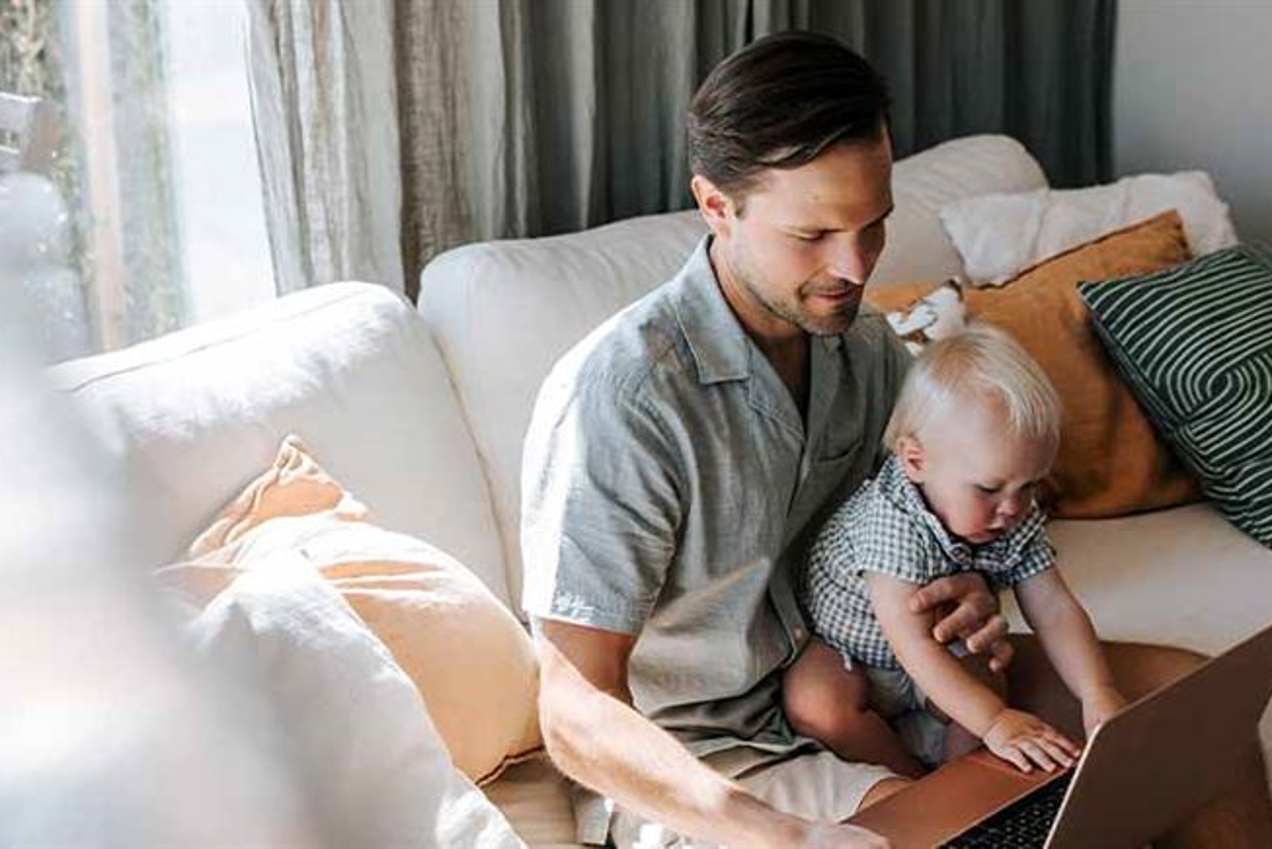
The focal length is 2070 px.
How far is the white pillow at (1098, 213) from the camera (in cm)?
241.2
